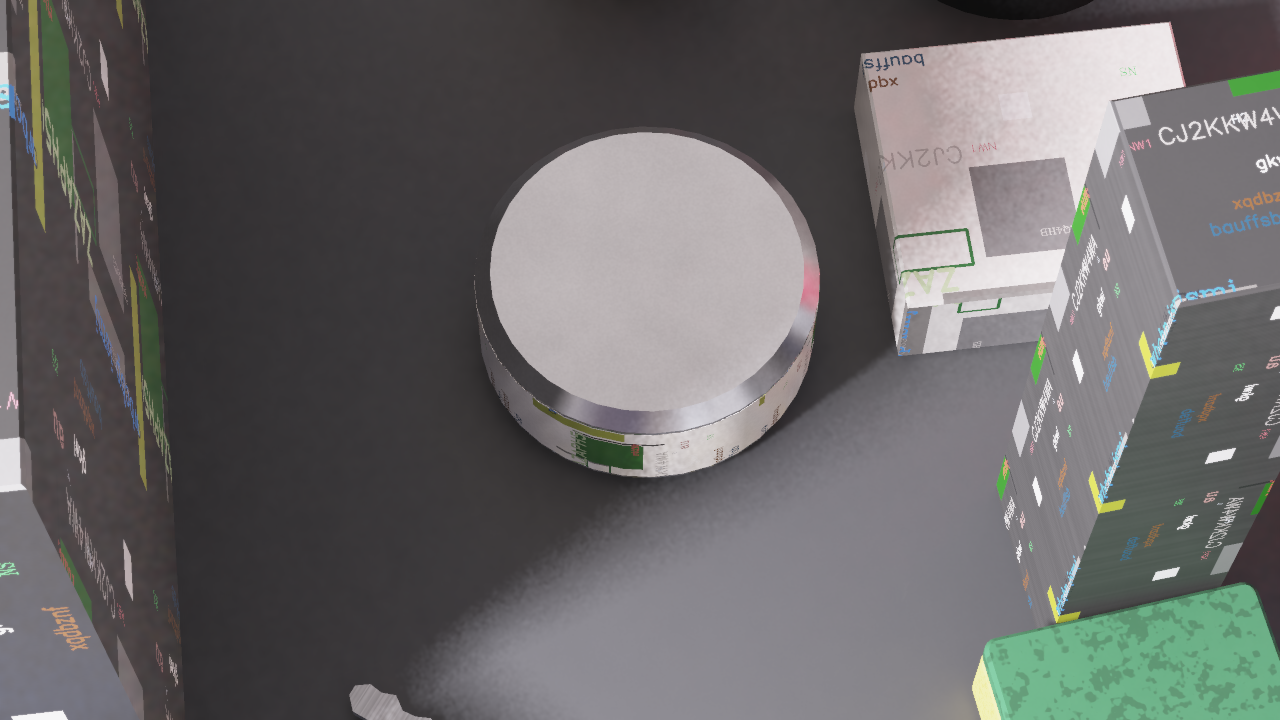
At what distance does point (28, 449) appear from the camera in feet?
1.625

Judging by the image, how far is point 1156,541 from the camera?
63.2 centimetres

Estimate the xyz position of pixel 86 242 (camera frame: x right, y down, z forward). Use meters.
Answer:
(-0.117, -0.025, 0.599)

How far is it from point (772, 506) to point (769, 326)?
0.157 feet

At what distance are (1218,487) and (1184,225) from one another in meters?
0.101

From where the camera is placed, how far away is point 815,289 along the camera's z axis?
0.697 meters

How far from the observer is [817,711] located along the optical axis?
684 millimetres

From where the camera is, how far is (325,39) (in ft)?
2.512

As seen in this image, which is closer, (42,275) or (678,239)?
(42,275)

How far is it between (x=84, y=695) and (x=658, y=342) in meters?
0.174

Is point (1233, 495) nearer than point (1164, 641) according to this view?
Yes

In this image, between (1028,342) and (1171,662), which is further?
(1028,342)

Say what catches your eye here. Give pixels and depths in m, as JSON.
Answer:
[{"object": "can", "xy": [646, 301], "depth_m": 0.692}]

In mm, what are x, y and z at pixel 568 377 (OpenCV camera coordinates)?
(-17, 4, 683)

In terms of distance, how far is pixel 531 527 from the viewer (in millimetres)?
704

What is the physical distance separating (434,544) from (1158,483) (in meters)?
0.191

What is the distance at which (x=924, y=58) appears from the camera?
73.0cm

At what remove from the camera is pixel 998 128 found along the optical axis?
2.365 feet
